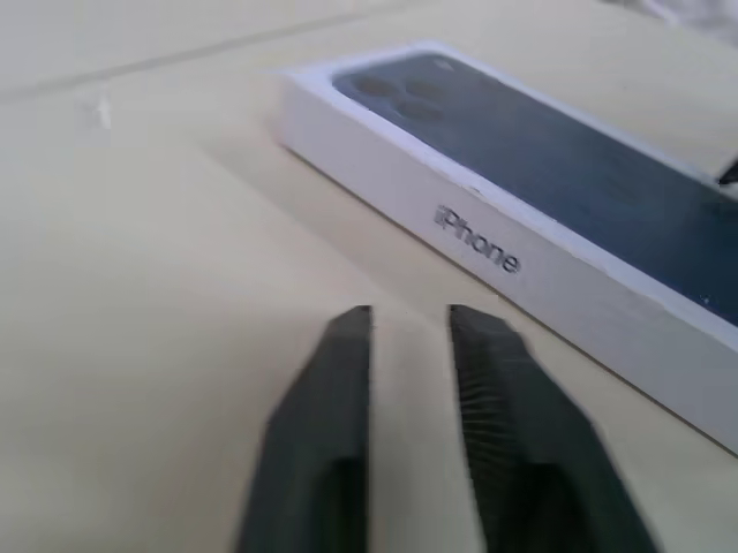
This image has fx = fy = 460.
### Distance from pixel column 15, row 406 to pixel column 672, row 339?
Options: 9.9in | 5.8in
5.8in

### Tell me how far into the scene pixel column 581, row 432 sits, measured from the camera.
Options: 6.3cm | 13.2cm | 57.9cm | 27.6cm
6.3cm

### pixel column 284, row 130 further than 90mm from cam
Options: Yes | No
Yes

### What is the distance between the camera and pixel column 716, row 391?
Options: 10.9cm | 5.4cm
10.9cm

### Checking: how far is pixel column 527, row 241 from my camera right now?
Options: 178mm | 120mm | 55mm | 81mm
120mm

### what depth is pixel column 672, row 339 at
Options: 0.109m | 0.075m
0.109m

